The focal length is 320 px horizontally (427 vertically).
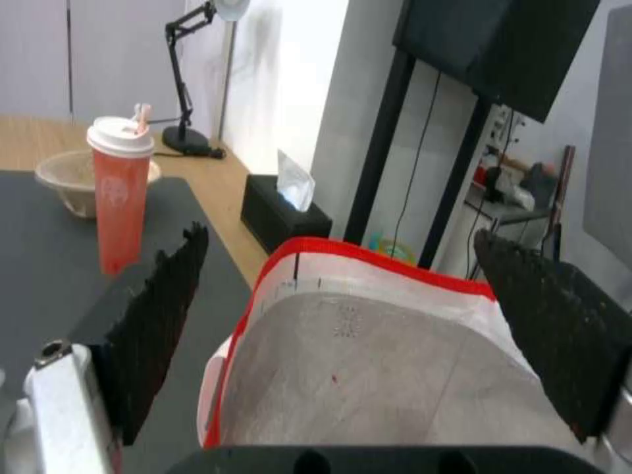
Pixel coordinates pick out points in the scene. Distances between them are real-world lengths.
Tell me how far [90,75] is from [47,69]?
0.422ft

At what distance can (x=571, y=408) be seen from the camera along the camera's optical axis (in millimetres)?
83

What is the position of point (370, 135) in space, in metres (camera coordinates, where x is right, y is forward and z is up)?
(0.158, 0.939, 0.223)

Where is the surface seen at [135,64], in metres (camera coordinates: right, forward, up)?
(-0.748, 1.305, 0.535)

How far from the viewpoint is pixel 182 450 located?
15.67 inches

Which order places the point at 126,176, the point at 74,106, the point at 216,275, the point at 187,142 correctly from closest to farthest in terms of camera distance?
the point at 126,176
the point at 216,275
the point at 187,142
the point at 74,106

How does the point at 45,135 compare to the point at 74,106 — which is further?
the point at 74,106

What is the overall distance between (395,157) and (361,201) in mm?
206

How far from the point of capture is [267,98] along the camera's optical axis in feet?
3.321

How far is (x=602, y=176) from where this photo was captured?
55.42 inches

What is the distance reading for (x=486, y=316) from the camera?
21.0 centimetres

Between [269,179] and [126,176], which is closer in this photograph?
[126,176]

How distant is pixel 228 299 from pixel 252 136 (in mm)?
587

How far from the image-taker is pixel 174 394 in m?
0.447

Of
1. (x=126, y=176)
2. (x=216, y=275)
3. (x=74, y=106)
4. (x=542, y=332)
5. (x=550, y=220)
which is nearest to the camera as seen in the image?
(x=542, y=332)

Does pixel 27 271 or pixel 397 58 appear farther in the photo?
pixel 397 58

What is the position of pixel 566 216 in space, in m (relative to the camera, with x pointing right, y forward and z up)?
(1.827, 2.303, 0.113)

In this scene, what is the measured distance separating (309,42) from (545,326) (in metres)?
0.868

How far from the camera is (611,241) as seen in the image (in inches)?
54.12

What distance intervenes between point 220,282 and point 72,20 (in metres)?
1.062

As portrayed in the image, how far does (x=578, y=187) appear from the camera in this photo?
2.231 meters

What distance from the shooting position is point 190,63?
1.356 metres

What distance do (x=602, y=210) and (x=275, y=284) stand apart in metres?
1.819
